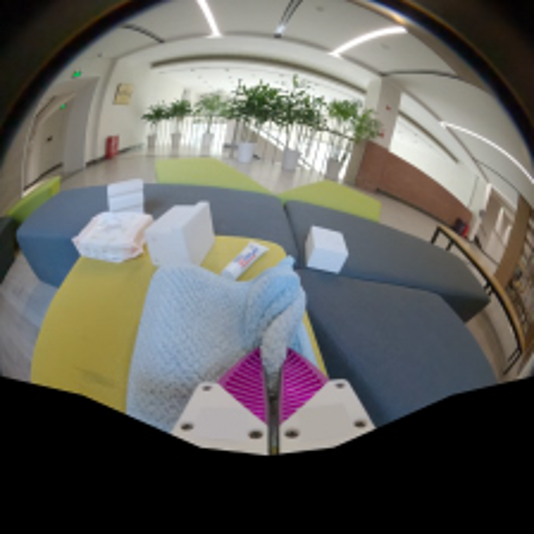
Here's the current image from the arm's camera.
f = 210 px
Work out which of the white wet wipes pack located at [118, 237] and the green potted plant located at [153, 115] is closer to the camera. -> white wet wipes pack
